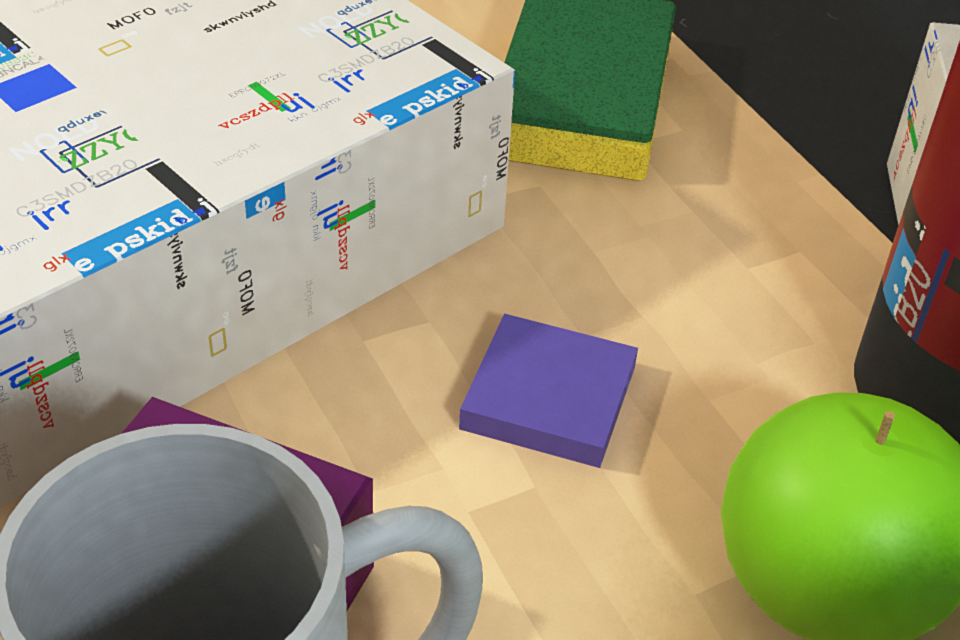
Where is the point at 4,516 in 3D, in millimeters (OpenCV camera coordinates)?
(-141, 58, 412)

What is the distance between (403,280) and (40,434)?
0.140 meters

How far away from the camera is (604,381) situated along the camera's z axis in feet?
1.473

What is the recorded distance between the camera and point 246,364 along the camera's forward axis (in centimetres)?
45.6

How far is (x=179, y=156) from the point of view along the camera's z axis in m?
0.425

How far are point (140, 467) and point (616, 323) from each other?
0.726 ft

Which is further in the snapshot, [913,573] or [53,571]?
[913,573]

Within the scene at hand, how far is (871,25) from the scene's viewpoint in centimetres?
63.4

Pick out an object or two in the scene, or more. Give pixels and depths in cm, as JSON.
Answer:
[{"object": "sponge", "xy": [588, 83], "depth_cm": 54.4}]

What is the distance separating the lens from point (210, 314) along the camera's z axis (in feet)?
1.412

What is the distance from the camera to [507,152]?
0.492 m

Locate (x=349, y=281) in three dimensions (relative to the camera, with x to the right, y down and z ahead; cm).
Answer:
(-4.4, -1.3, 47.0)

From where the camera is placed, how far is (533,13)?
579mm

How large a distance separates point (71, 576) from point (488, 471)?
15.8 centimetres

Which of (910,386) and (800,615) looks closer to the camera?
(800,615)

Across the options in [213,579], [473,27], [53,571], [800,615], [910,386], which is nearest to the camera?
[53,571]

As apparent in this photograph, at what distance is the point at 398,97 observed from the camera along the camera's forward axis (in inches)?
17.83

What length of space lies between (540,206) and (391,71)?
0.091 metres
